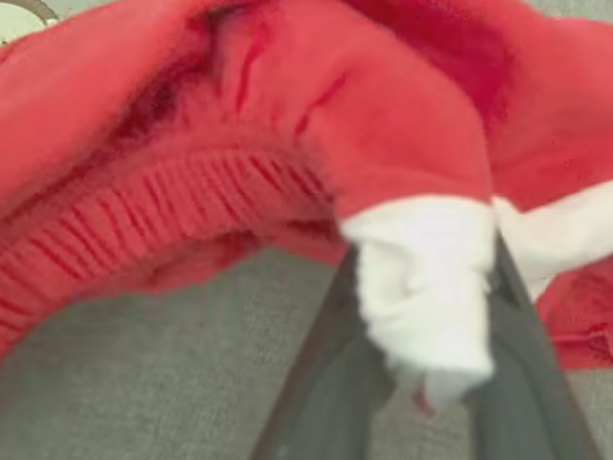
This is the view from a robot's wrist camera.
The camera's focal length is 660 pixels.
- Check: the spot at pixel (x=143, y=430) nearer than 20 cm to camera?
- yes
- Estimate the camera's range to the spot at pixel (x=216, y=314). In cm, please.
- Roughly 16.7 cm.
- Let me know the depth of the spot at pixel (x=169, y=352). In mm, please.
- The camera is 165 mm from the spot at pixel (x=169, y=352).
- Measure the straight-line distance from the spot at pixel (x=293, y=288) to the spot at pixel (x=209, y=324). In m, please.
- It comes to 0.022 m.
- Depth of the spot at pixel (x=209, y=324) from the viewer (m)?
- About 0.167 m.
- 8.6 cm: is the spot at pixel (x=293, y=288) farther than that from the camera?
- yes
